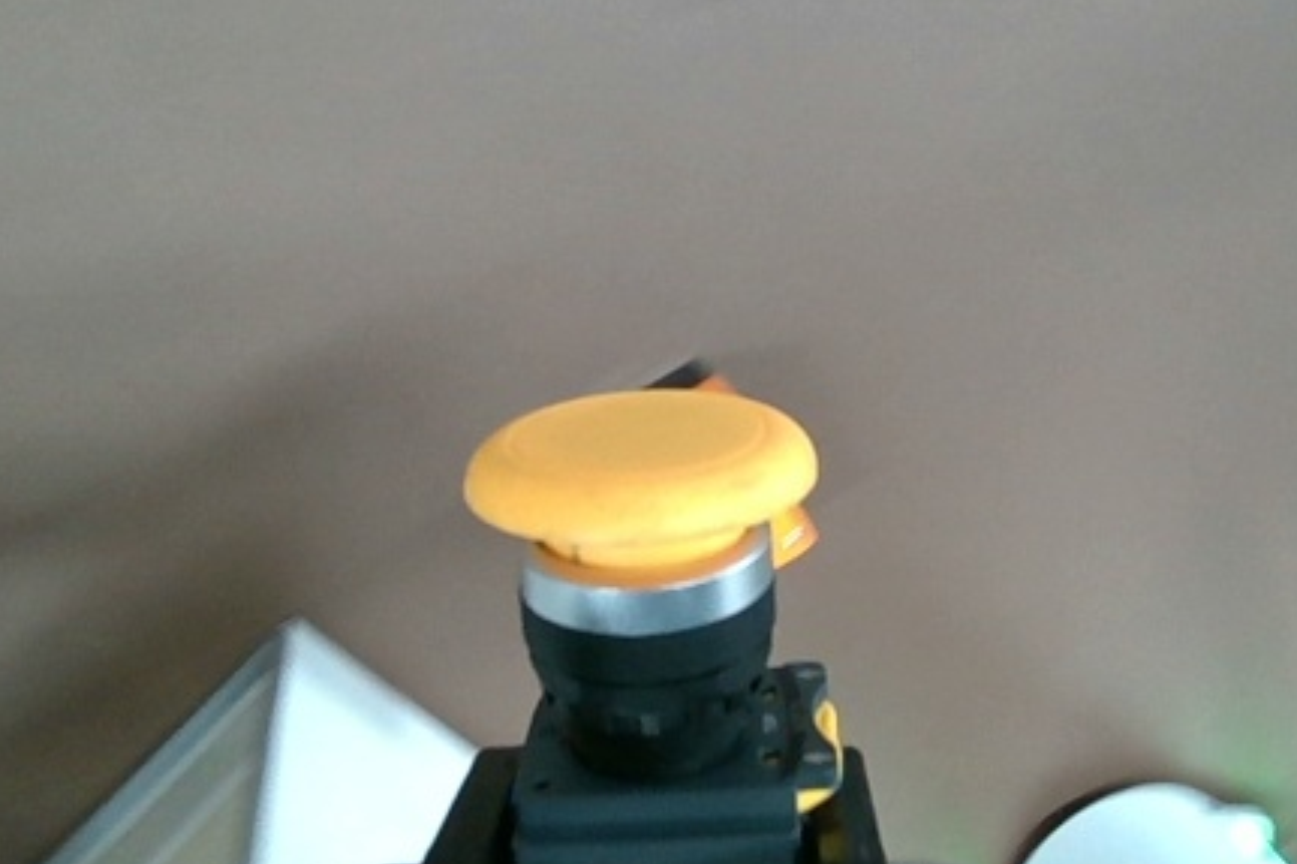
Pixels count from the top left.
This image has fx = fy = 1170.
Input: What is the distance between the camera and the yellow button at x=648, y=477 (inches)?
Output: Roughly 5.0 inches from the viewpoint.
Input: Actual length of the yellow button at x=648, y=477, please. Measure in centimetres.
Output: Around 3.9 centimetres long.
